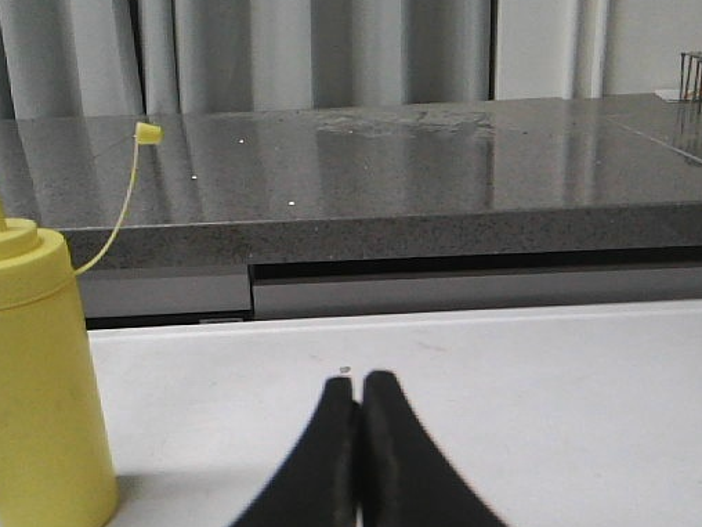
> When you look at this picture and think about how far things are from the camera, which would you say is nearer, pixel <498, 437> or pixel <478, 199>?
Pixel <498, 437>
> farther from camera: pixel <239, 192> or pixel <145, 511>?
Pixel <239, 192>
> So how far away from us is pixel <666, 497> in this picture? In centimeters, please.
38.7 cm
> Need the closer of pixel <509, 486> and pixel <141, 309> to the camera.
Pixel <509, 486>
